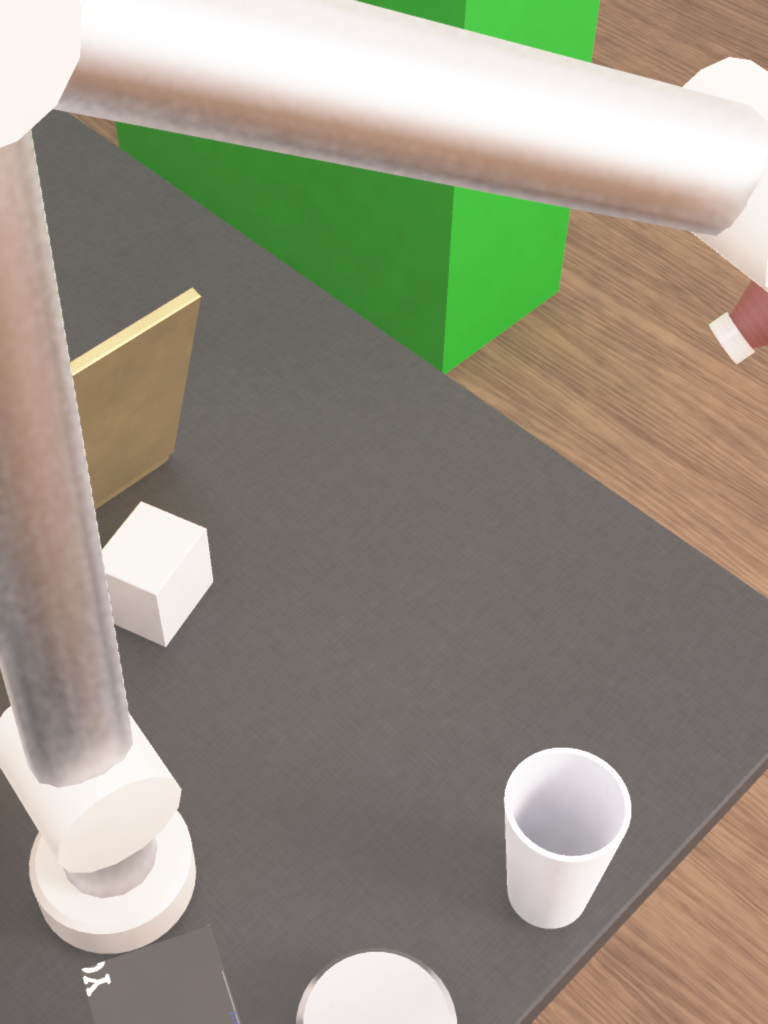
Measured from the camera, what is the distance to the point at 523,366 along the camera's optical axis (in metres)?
2.004

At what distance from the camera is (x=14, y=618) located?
598 mm

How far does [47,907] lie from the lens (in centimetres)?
79.5

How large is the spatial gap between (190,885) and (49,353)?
1.372ft

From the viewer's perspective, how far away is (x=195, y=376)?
1.103m

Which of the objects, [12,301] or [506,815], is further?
[506,815]

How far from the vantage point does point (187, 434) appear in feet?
3.494

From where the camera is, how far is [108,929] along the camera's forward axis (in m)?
0.788

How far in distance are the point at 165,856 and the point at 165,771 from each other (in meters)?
0.112

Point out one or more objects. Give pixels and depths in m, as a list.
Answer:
- box [156, 572]: 0.910 m

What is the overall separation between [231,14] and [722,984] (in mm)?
1251

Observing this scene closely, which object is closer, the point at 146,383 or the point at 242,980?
the point at 242,980

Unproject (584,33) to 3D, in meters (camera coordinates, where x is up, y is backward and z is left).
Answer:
(0.582, -1.755, -0.244)

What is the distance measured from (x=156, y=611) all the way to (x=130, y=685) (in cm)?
5.3

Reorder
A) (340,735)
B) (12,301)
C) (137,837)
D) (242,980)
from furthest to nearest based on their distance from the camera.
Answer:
(340,735), (242,980), (137,837), (12,301)

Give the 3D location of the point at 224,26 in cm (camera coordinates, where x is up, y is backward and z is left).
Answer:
(14.6, -43.5, 4.8)

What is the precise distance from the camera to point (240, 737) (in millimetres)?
903

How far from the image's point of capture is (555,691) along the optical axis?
92.8 centimetres
